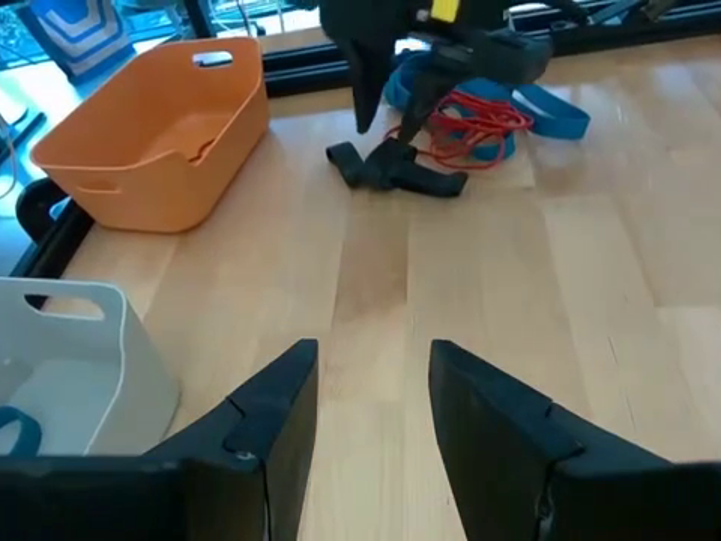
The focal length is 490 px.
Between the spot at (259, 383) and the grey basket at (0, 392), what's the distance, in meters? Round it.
0.32 m
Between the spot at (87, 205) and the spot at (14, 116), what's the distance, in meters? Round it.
3.08 m
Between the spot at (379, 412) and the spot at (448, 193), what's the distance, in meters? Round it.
0.17 m
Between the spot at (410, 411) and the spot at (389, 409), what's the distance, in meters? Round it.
0.01 m
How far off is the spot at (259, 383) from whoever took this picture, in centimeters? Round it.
8 cm
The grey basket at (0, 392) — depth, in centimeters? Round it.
30 cm
